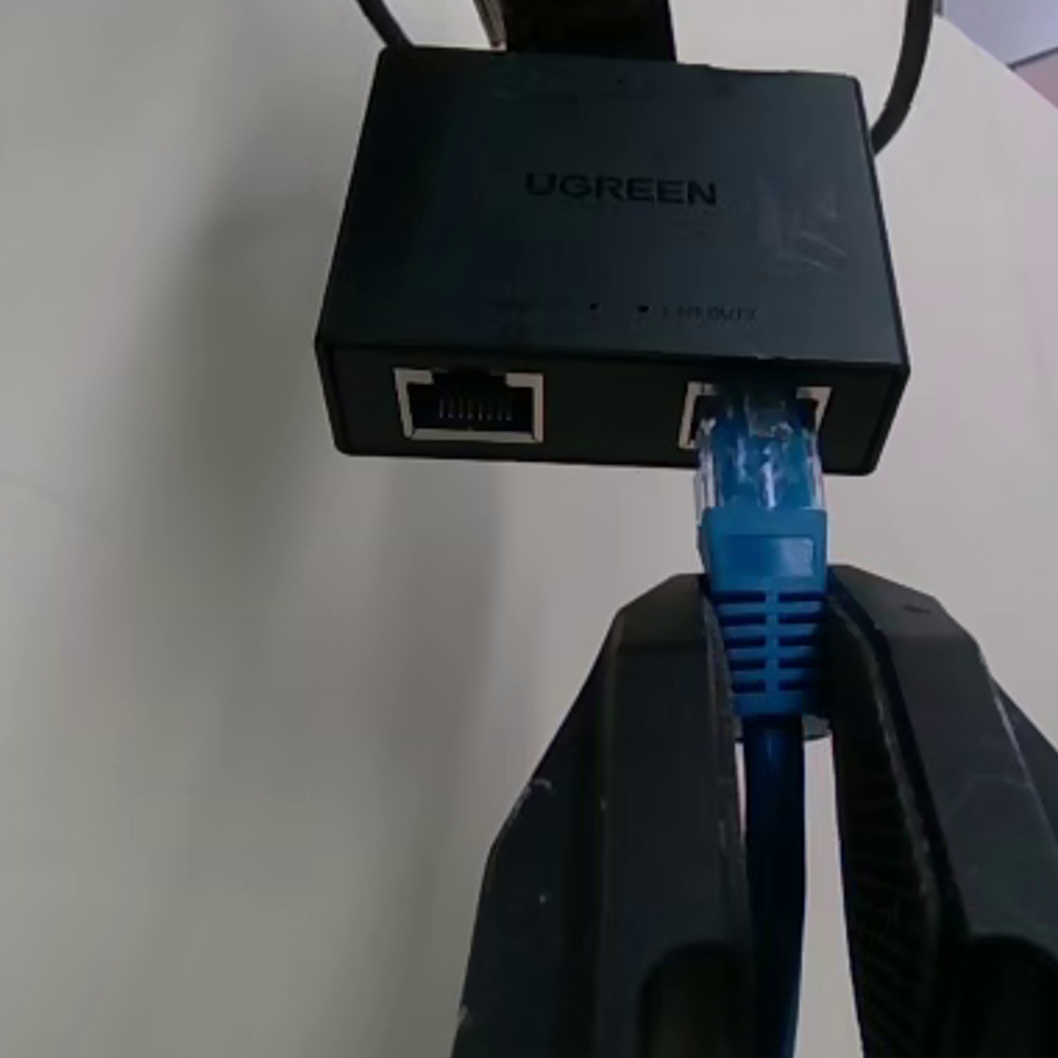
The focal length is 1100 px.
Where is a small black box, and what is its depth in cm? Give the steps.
Location: (586, 240)
Edge pixels: (339, 248), (889, 272)
Size in pixels = sqrt((889 - 339)**2 + (272 - 248)**2) = 551 px
Physical size ~ 6.5 cm
Distance = focal length * physical size / size in pixels = 1100 * 6.5 / 551 = 13.0 cm
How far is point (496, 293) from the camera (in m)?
0.124
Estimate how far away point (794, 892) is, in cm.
9.2
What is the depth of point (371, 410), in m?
0.126
